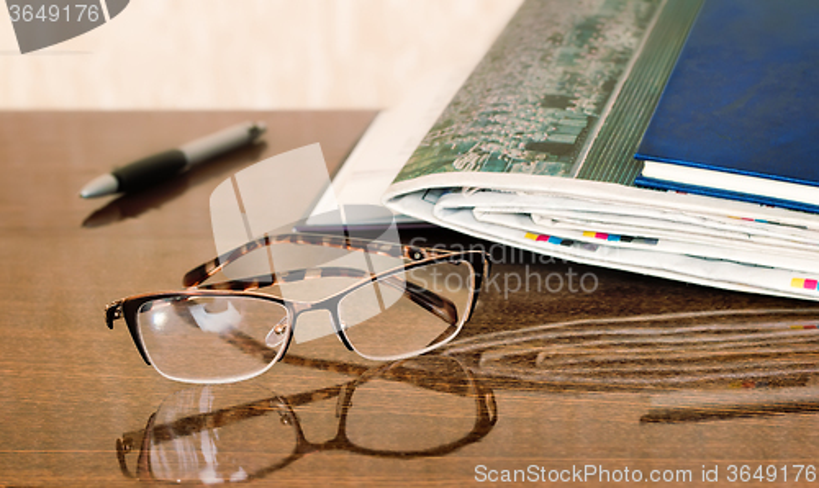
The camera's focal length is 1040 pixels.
<question>What does the eyeglasses at column 271, row 320 measure lengthwise? Give it in inches. Roughly is fine.</question>
<answer>5</answer>
<question>What's the end-to-end length of the eyeglass frame at column 305, row 274? Give it in inches. Roughly is fine.</question>
<answer>5</answer>
<question>which of the black pen at column 171, row 161 and the eyeglasses at column 271, row 320 does the camera see from farther away</question>
<answer>black pen</answer>
<question>How far away from the viewer does the eyeglass frame at column 305, row 274 sit? Give it in inches. Roughly is fine.</question>
<answer>15</answer>
